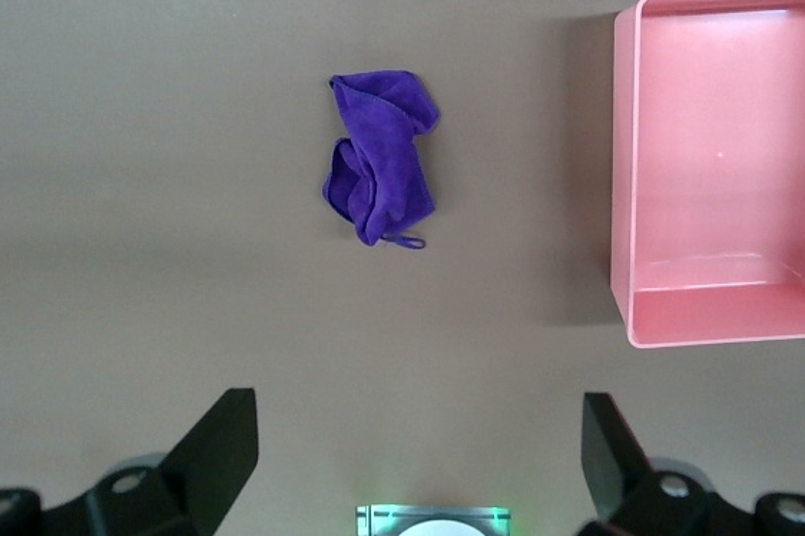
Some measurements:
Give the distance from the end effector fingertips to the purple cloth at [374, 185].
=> Around 37.8 centimeters
